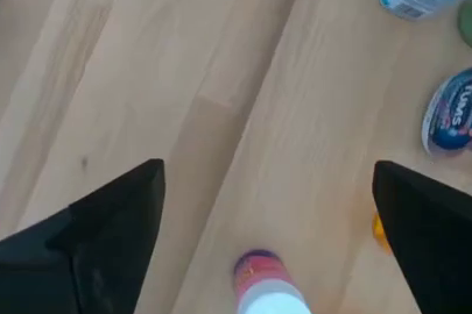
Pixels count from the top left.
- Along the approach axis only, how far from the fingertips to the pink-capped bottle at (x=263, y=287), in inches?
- 2.5 inches
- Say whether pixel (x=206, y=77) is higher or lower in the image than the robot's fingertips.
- higher
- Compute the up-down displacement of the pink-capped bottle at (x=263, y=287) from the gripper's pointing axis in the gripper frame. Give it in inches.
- 4.2 inches down
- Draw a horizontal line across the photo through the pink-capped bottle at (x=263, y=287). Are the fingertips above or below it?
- above
